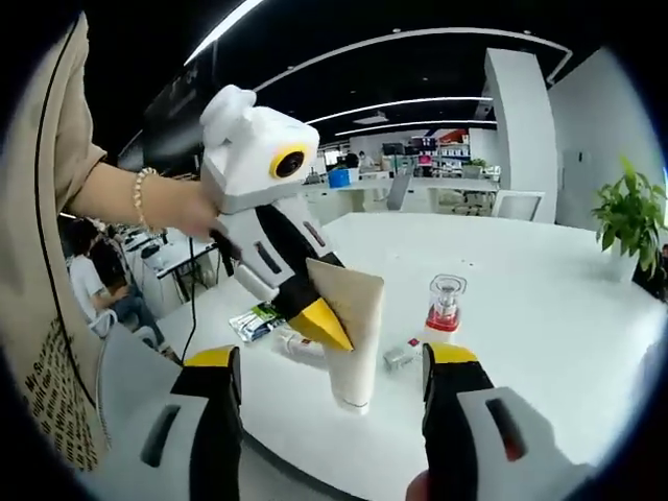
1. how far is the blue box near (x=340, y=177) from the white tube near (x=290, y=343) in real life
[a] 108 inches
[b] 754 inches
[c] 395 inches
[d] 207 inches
a
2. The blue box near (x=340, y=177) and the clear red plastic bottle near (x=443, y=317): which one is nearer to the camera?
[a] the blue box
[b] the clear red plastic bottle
b
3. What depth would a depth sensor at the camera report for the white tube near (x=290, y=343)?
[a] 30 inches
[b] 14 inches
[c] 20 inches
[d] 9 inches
b
